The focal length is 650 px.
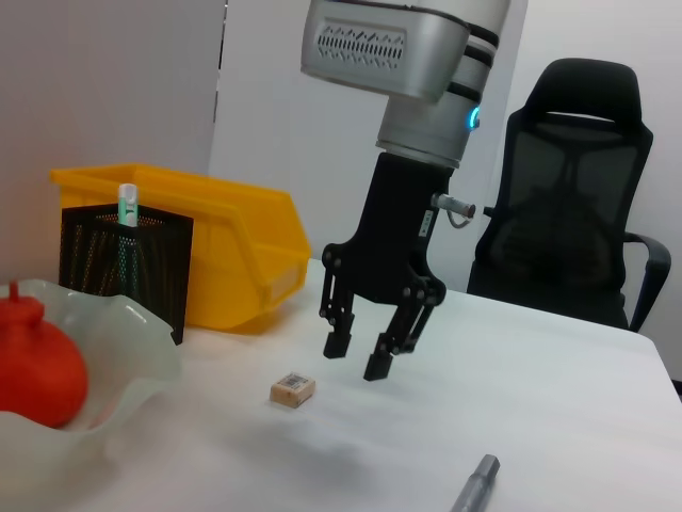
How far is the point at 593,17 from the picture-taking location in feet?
7.417

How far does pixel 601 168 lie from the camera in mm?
2214

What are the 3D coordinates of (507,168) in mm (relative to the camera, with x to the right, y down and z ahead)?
(611, -318, 2291)

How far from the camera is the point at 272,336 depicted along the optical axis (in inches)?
23.52

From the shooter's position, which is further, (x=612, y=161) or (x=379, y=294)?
(x=612, y=161)

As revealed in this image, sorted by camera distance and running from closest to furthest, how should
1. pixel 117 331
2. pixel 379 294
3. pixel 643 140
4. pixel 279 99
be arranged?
pixel 379 294
pixel 117 331
pixel 279 99
pixel 643 140

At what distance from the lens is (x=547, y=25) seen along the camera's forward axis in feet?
7.547

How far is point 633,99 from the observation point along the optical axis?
2.151 meters

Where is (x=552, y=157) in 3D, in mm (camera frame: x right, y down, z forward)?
(755, -350, 2257)

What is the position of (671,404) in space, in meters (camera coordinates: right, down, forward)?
(0.300, 0.130, 0.581)

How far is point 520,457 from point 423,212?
0.631 feet

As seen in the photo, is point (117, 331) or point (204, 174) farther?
point (204, 174)

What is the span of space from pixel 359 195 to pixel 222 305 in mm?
382

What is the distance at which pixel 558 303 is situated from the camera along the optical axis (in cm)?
204.5

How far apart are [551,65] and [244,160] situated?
5.375ft

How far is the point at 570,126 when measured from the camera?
2.237m

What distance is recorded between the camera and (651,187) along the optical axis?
2.354m

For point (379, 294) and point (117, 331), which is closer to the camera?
point (379, 294)

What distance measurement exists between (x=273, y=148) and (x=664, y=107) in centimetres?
187.4

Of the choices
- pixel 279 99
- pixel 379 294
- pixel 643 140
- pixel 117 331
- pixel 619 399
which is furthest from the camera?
pixel 643 140

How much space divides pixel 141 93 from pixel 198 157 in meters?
0.161

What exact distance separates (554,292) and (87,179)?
6.058 ft

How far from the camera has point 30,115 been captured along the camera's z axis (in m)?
0.621
